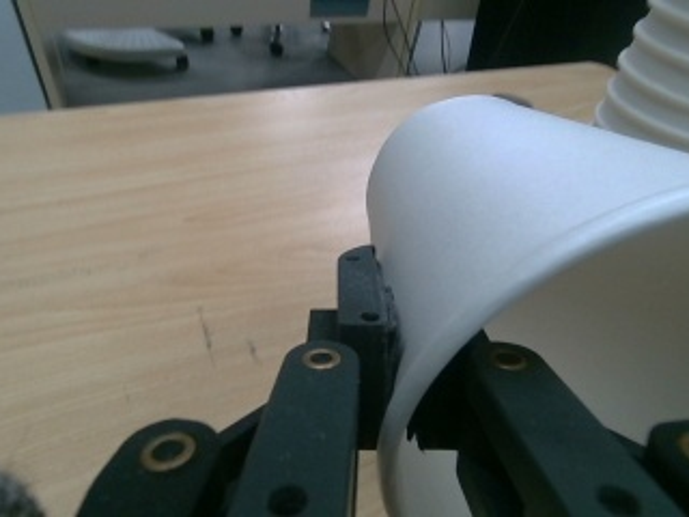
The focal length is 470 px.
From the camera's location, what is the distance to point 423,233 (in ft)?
0.31

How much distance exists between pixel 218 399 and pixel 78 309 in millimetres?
97

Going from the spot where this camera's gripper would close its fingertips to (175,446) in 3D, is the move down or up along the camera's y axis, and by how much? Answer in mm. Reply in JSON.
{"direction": "down", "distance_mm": 17}

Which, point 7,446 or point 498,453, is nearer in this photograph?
point 498,453

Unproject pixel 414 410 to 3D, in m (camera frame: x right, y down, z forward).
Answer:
(0.011, 0.024, 0.074)

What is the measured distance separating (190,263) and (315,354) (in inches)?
9.08

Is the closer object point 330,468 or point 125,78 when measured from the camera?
point 330,468

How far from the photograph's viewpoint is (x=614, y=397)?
14.2cm

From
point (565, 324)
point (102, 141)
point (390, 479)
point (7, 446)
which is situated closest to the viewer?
point (390, 479)

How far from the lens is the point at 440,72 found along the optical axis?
1.90m

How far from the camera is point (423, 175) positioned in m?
0.12

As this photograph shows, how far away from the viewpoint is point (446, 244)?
0.271 ft

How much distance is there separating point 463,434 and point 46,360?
0.736ft

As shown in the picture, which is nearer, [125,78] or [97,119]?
[97,119]

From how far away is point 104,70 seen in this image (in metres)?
1.75

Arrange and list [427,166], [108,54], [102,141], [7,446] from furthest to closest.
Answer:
[108,54], [102,141], [7,446], [427,166]

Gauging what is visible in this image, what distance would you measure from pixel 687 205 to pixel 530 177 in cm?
2.4

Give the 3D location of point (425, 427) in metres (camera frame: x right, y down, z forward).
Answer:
(0.014, 0.029, 0.081)

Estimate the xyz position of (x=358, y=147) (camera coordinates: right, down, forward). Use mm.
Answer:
(12, -99, 417)

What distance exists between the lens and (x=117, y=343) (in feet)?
0.79

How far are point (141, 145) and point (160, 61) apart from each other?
173.1cm

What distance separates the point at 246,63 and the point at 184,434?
2092 mm

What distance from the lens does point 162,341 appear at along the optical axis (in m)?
0.24

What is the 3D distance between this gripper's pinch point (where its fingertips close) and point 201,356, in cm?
15.7

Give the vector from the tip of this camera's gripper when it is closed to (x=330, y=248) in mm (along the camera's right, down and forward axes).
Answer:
(-17, -14, 201)

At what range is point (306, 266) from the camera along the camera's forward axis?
0.982 feet

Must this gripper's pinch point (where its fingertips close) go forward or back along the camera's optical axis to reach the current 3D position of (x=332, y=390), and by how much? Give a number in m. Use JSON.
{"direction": "back", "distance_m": 0.048}
